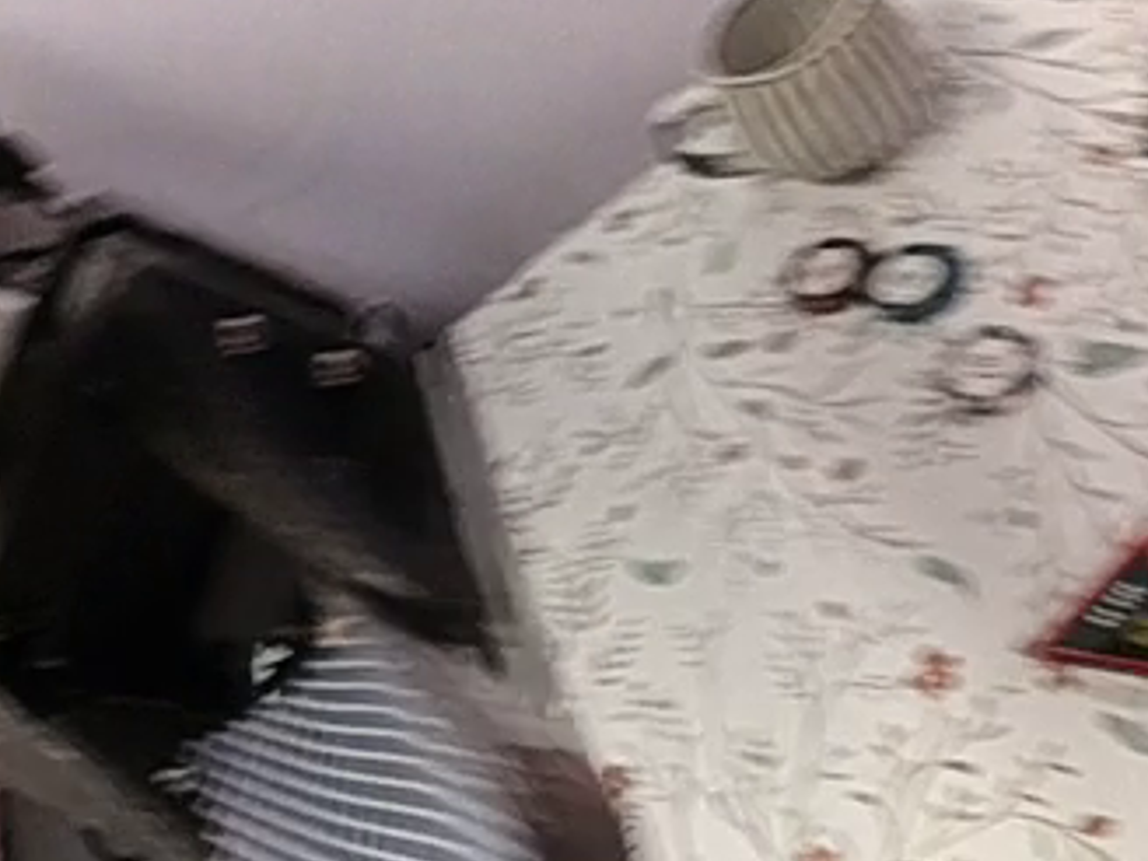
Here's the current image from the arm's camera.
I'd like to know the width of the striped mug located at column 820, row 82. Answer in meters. 0.123
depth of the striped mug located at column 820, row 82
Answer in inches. 20.1
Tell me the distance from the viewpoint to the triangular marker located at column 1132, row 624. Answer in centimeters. 36.9
